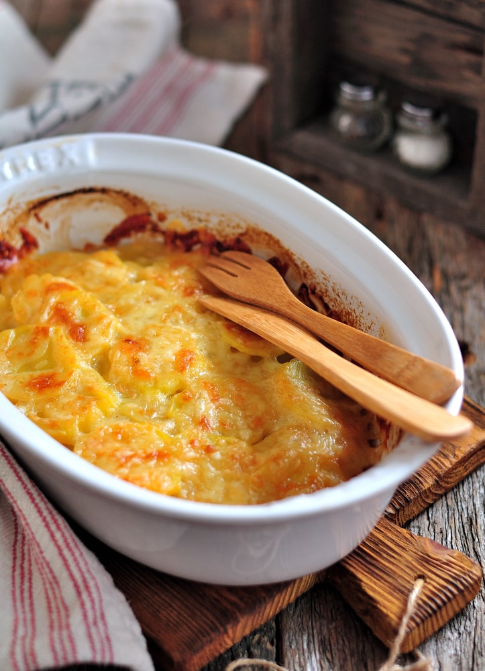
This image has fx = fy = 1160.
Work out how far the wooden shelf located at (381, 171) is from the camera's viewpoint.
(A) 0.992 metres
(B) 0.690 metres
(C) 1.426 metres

A

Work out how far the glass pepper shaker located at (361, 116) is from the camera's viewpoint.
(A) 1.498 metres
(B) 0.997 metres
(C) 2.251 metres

B

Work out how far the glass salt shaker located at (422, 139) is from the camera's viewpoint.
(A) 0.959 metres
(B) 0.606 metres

A

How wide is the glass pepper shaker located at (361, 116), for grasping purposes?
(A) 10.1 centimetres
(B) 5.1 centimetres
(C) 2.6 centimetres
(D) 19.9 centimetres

B

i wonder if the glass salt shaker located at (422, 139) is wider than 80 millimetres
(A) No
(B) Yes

A

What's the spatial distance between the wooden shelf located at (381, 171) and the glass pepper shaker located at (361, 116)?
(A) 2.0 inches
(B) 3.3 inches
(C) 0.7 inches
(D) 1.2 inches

A

